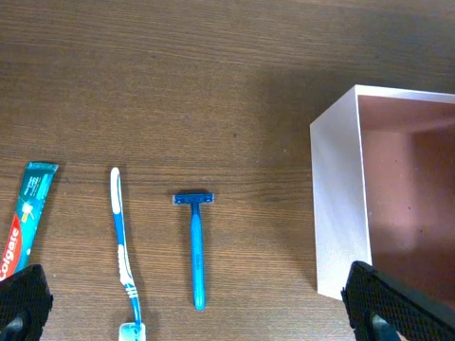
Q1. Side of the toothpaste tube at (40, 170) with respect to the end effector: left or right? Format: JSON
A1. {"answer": "left"}

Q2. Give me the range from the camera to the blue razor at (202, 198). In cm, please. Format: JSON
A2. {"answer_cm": 32.1}

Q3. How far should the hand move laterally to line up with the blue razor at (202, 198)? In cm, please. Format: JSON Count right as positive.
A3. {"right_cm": 0.3}

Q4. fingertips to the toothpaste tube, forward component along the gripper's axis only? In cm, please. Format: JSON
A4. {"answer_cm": 21.0}

